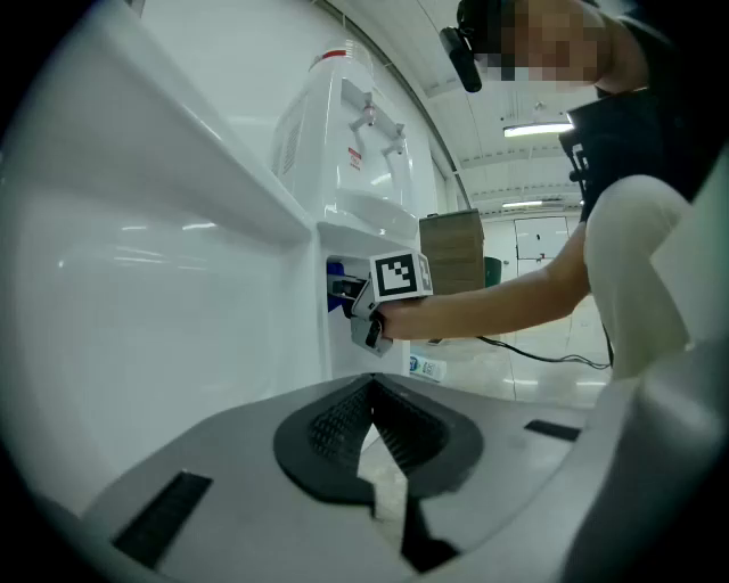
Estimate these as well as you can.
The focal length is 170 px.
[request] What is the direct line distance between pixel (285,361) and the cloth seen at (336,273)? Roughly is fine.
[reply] 16 centimeters
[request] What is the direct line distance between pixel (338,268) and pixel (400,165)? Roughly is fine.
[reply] 34 centimeters
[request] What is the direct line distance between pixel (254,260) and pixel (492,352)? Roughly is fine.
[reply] 89 centimeters
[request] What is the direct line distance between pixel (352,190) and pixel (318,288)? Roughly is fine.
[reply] 15 centimeters
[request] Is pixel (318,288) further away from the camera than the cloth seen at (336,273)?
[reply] nope
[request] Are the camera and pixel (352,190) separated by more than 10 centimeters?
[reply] yep
